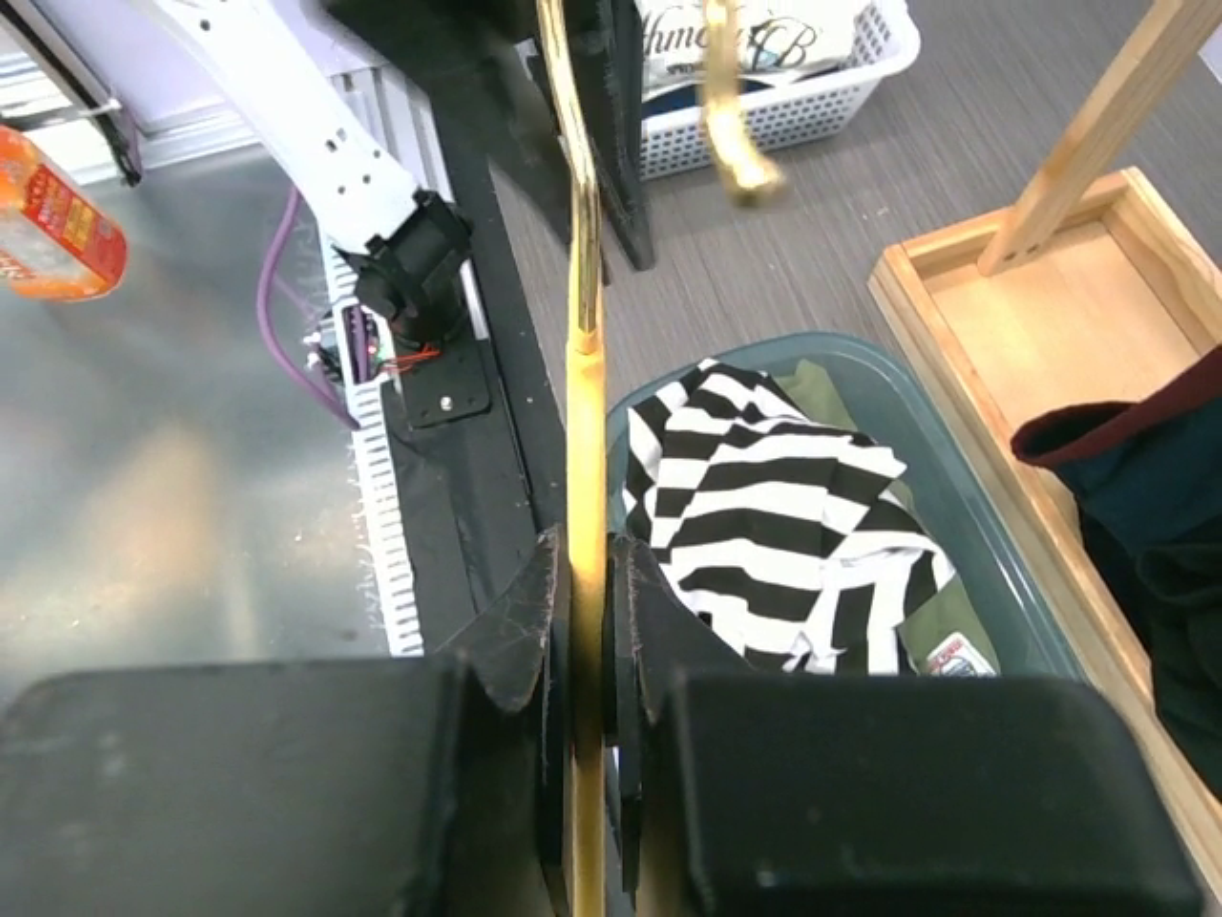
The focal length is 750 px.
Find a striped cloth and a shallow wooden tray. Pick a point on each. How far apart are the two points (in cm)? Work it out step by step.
Striped cloth: at (774, 524), depth ≈ 41.3 cm
Shallow wooden tray: at (1114, 306), depth ≈ 62.8 cm
Gap across the image ≈ 37.4 cm
Depth gap = 62.8 - 41.3 = 21.5 cm
Distance = √(gap across the image² + depth gap²) = √(37.4² + 21.5²) = 43.1 cm
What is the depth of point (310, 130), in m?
0.448
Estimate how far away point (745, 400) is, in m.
0.498
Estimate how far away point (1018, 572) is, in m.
0.489
